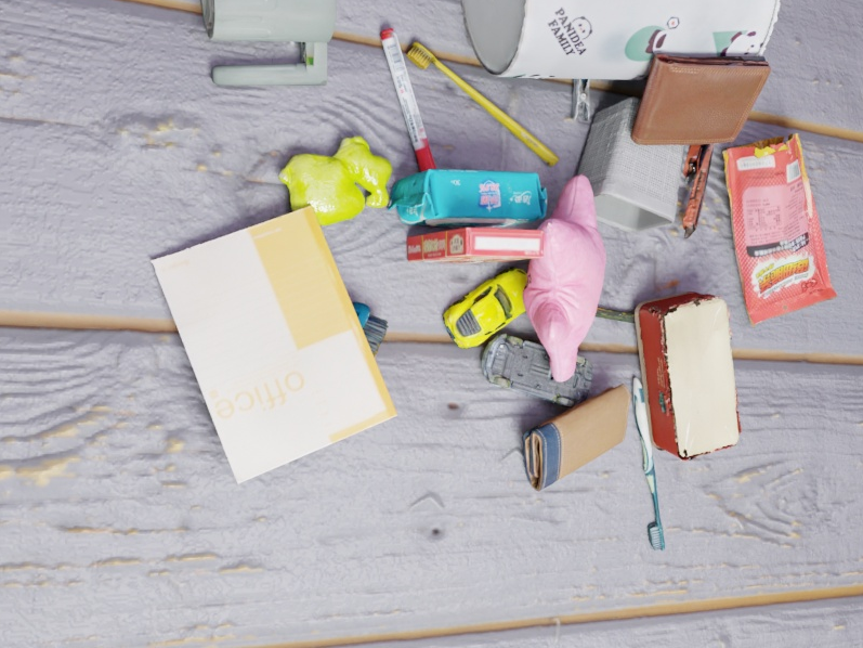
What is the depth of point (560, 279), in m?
0.916
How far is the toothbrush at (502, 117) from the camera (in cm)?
100.6
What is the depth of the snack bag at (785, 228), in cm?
115.2
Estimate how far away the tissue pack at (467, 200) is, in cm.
94.9
